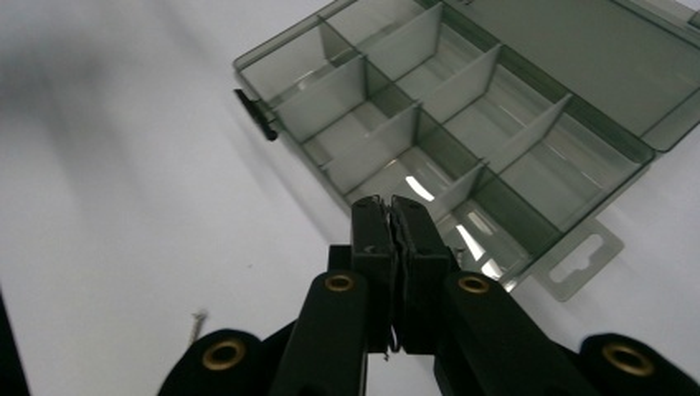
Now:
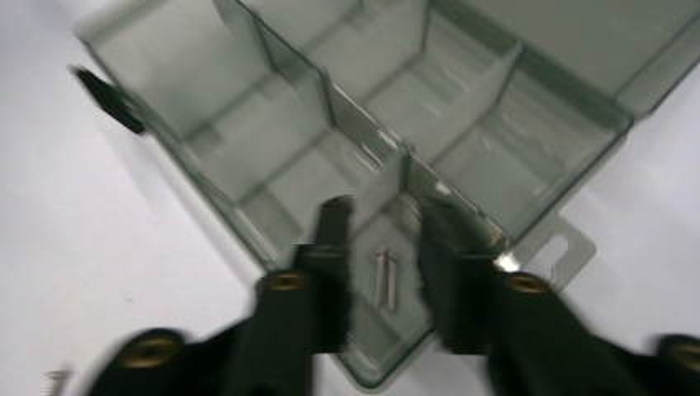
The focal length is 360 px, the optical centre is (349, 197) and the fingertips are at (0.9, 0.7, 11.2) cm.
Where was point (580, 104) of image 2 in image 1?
[613, 140]
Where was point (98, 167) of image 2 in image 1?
[224, 164]
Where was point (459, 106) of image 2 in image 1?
[518, 138]
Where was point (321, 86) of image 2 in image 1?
[415, 115]
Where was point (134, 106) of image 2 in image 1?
[271, 120]
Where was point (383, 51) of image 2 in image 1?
[459, 92]
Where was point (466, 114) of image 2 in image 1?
[522, 144]
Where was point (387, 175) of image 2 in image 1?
[462, 184]
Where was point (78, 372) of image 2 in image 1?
[212, 317]
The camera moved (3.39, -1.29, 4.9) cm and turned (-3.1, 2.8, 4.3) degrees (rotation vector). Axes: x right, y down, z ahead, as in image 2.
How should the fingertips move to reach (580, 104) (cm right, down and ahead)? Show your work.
Same point in image 1: (613, 140)
Lens distortion: small
Corrected for the turn = (613, 140) rotated by (3.1, -2.8, -4.3) degrees = (584, 103)
Shift in x = 584 - 580 = 4 px, too small to triangulate
Estimated depth: about 13.7 cm
Right of the camera = (x - centre x) * depth / focal length = (580 - 349) * 13.7 / 360 = 8.8 cm
Down from the camera = (y - centre y) * depth / focal length = (104 - 197) * 13.7 / 360 = -3.5 cm
From the fingertips = (right, down, depth) - fingertips = (8.8, -3.5, 13.7) - (0.9, 0.7, 11.2) = (7.9, -4.2, 2.5) cm
Is that point where the fingertips would close? no
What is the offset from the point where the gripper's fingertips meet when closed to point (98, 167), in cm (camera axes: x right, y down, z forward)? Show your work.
Same point in image 1: (224, 164)
Lens distortion: small
Corrected for the turn = (224, 164) rotated by (3.1, -2.8, -4.3) degrees = (200, 154)
Shift in x = 200 - 98 = 102 px
Pixels from centre = 200 - 349 = -149 px
Depth = (focal length * move right - pixels from centre * move ahead) / shift = (360 * 3.39 - (-149) * 4.9) / 102 = (1220.4 - (-730.1)) / 102 = 1950.5 / 102 = 19.1 cm
Right of the camera: about -13.5 cm
Down from the camera: about -1.6 cm
From the fingertips = (right, down, depth) - fingertips = (-13.5, -1.6, 19.1) - (0.9, 0.7, 11.2) = (-14.4, -2.3, 7.9) cm
Is that point where the fingertips would close? no
